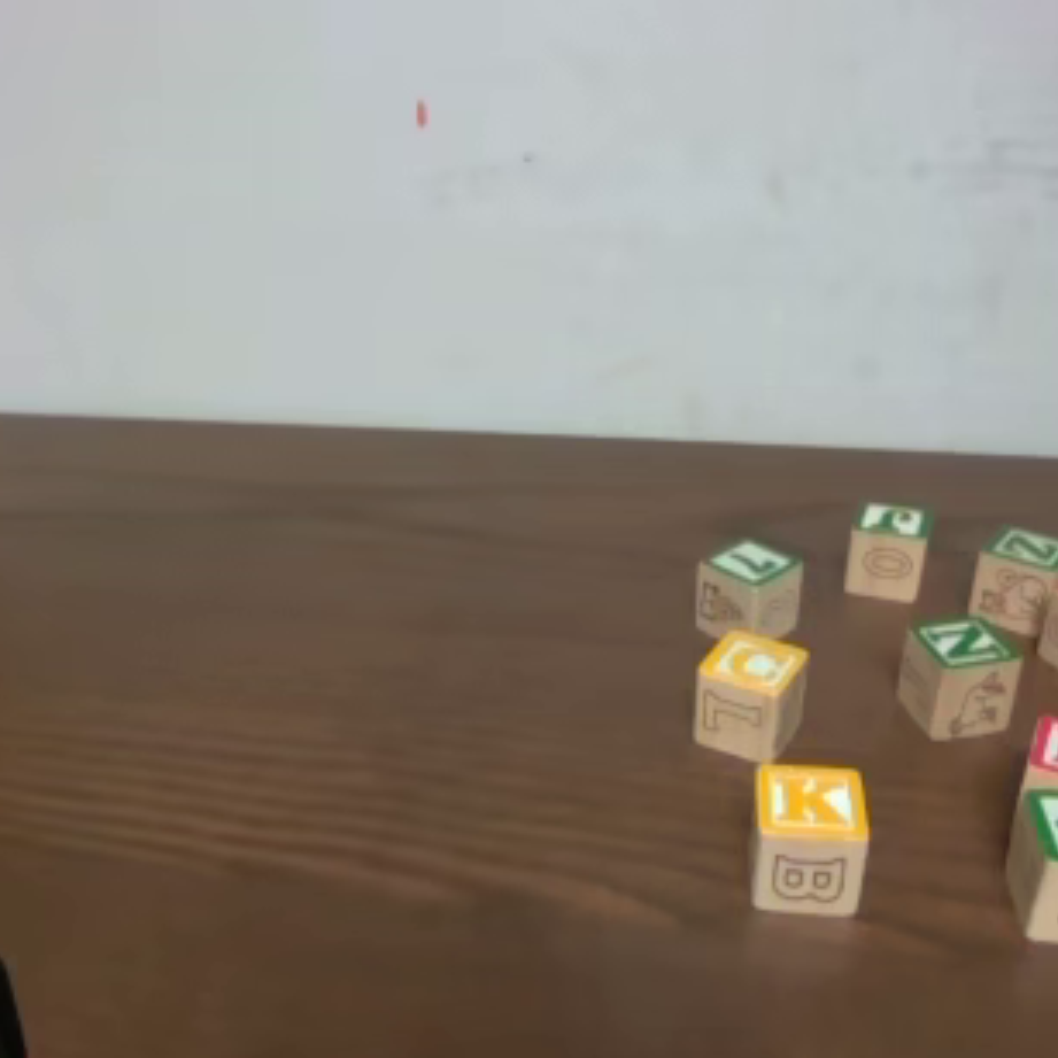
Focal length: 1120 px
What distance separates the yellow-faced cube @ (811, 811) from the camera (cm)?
The depth is 31.3 cm.
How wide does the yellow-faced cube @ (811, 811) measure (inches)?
Roughly 1.2 in.
